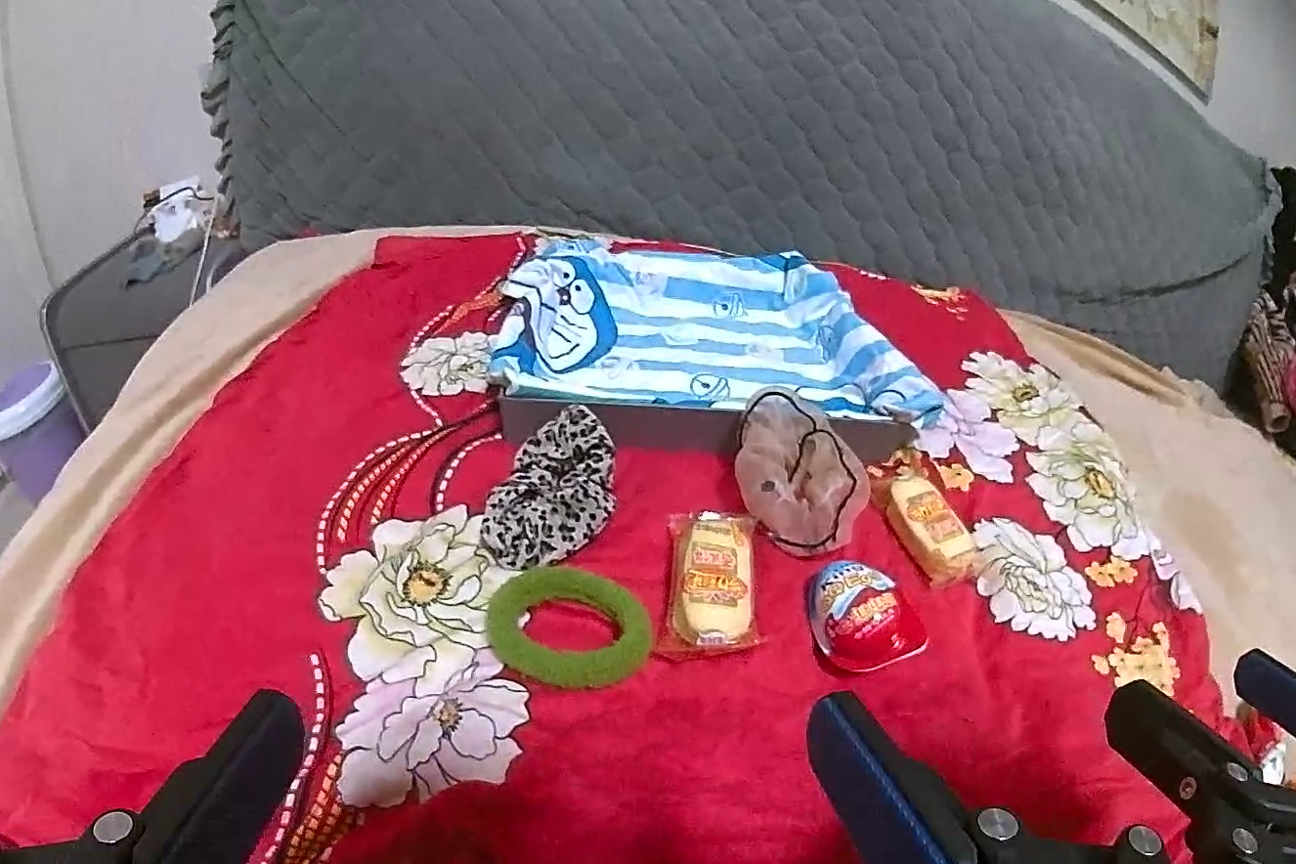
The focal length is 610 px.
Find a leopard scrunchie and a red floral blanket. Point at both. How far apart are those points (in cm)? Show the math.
Leopard scrunchie: at (553, 485), depth ≈ 36.8 cm
Red floral blanket: at (199, 553), depth ≈ 32.3 cm
Offset across the image ≈ 22.0 cm
Depth offset = 36.8 − 32.3 = 4.5 cm
Straight-line distance = √(offset across the image² + depth offset²) = √(22.0² + 4.5²) = 22.5 cm
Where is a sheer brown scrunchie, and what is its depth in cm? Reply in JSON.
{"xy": [800, 475], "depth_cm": 36.6}
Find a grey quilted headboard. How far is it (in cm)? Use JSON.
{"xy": [717, 74], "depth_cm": 61.7}
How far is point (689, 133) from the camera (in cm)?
67.2
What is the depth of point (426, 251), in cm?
65.2
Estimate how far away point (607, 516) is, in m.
0.35
